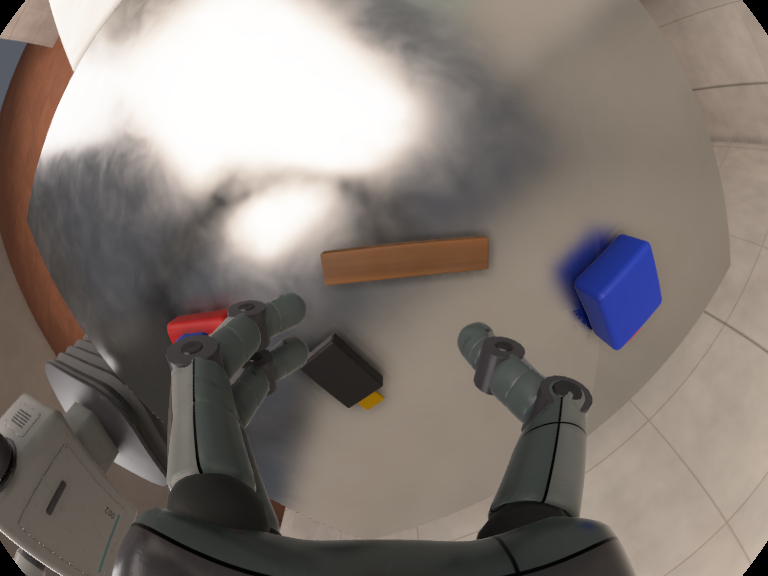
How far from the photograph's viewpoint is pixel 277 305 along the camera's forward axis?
0.107m

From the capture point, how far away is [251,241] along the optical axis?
0.227 metres

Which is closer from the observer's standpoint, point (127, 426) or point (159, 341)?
point (159, 341)

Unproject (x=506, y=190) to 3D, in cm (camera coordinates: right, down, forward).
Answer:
(10.6, -8.4, 21.3)

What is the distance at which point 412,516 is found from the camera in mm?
393

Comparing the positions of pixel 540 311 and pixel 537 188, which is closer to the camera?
pixel 537 188

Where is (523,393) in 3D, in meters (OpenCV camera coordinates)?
(0.047, 0.035, 0.080)

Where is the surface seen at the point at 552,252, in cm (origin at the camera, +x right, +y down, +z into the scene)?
(16.2, -3.4, 23.1)

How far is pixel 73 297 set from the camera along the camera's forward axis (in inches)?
9.61

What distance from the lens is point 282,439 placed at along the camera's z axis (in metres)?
0.312

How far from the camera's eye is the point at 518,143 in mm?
199

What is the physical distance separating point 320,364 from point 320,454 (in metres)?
0.171

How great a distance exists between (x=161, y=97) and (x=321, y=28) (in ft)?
0.585

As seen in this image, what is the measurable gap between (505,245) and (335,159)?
164mm

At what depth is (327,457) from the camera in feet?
1.059

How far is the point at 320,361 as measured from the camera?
0.247 meters

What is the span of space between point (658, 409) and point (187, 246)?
2.672 feet

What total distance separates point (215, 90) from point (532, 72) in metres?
0.292

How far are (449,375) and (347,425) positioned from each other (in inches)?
5.31

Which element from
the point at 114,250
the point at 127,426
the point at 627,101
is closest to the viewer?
the point at 627,101

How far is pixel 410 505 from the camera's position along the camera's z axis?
375 millimetres

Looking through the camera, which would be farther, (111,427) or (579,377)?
(111,427)

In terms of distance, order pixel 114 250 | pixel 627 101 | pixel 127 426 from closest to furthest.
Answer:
pixel 627 101 → pixel 114 250 → pixel 127 426
